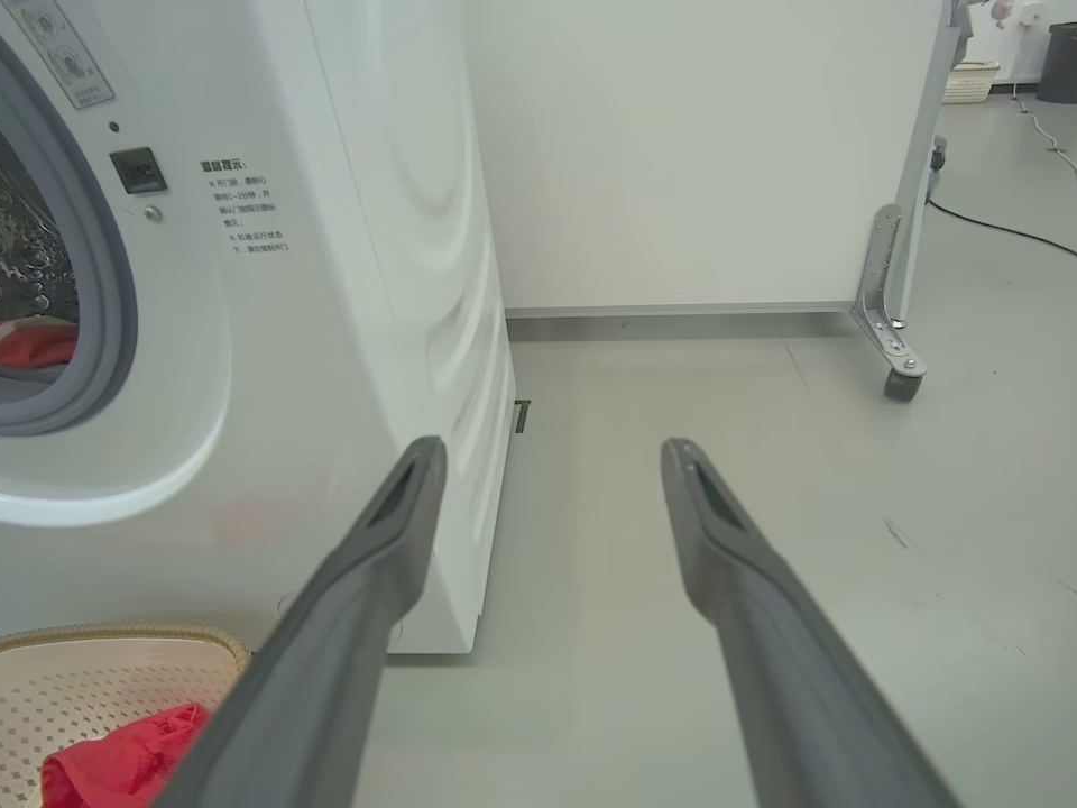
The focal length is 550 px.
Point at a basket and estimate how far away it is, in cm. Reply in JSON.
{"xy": [51, 686], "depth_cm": 44.1}
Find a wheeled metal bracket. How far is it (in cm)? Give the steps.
Location: (908, 368)
Opposite edges: (871, 229), (897, 398)
Size in the image = √((897 - 871)² + (398 - 229)²) = 171 px
Actual size ≈ 24.8 cm
Depth = focal length · actual size / size in the image = 550 · 24.8 / 171 = 79.8 cm
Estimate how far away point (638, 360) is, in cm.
91.3
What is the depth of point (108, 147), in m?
0.26
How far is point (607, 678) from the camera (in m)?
0.49
